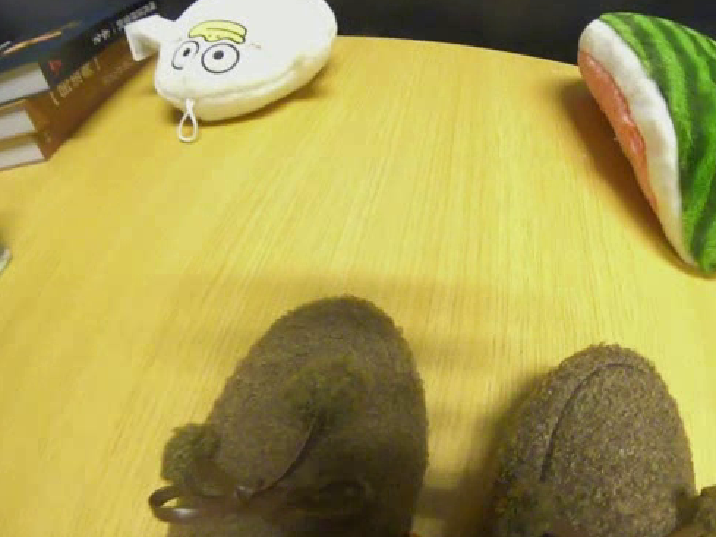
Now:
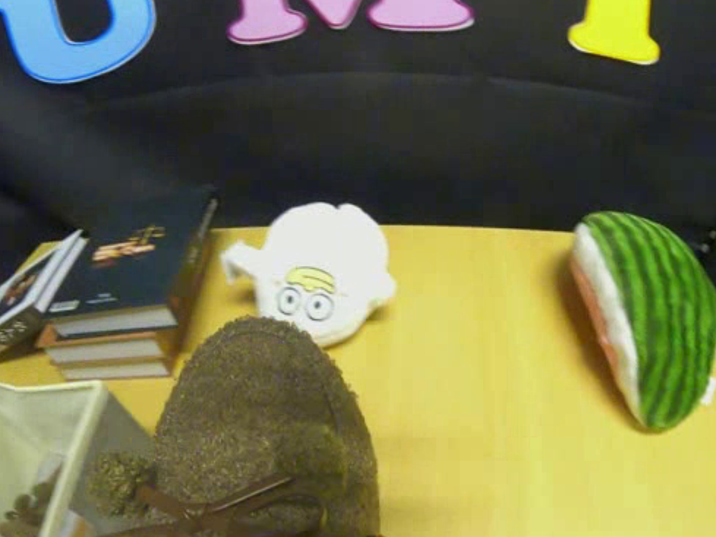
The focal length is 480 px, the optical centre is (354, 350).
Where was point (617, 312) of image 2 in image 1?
[642, 83]
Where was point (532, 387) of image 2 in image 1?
[513, 185]
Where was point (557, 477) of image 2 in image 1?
[544, 304]
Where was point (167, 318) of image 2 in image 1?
[40, 83]
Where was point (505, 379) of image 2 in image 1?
[474, 172]
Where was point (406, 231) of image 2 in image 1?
[377, 44]
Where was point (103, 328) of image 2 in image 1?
out of view
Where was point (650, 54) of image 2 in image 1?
out of view
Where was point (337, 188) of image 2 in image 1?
hidden
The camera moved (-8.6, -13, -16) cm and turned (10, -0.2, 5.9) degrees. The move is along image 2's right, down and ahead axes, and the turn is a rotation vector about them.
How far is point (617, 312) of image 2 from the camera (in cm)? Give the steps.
Match in image 1: (642, 83)
Lens distortion: too large to triangulate
Depth ≈ 40.9 cm
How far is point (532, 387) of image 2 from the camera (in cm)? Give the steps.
Match in image 1: (513, 185)
Lens distortion: too large to triangulate
Depth ≈ 47.5 cm
